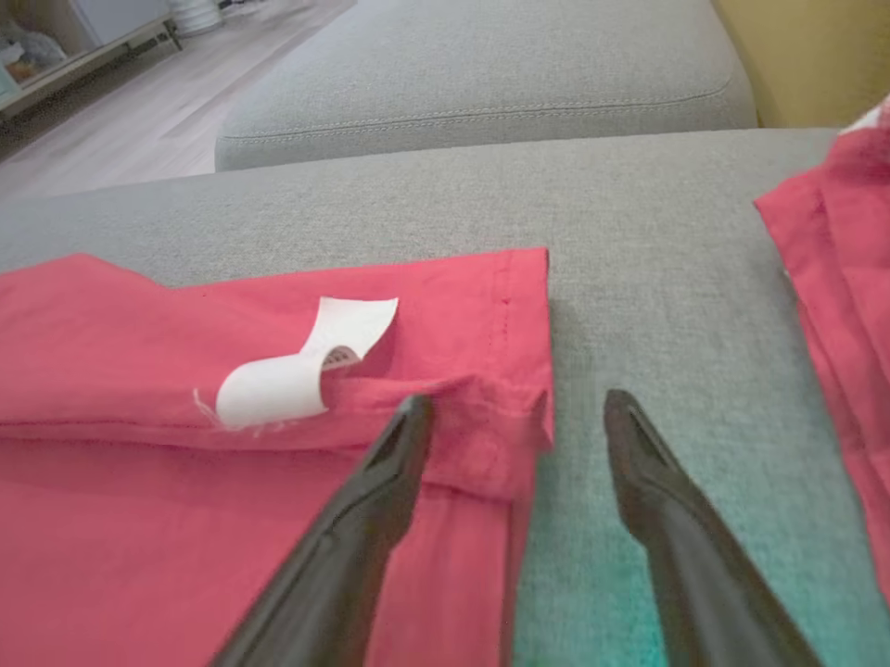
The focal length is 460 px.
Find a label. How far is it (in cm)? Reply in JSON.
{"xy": [306, 371], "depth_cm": 11.0}
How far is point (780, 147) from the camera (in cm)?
23.6
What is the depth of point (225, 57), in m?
2.020
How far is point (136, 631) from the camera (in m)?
0.096
